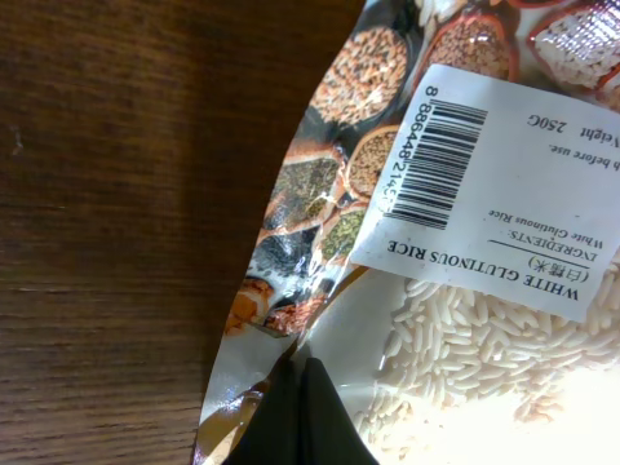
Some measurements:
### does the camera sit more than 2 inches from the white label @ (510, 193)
yes

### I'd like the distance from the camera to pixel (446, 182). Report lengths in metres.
Looking through the camera, pixel (446, 182) is about 0.080 metres away.

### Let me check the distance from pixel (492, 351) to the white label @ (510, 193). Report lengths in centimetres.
The distance of pixel (492, 351) from the white label @ (510, 193) is about 3.2 centimetres.

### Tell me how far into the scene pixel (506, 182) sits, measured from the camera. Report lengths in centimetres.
Pixel (506, 182) is at a depth of 8.0 centimetres.

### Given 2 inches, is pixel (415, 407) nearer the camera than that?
no

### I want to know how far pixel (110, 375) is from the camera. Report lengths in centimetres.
The camera sees pixel (110, 375) at a depth of 8.2 centimetres.

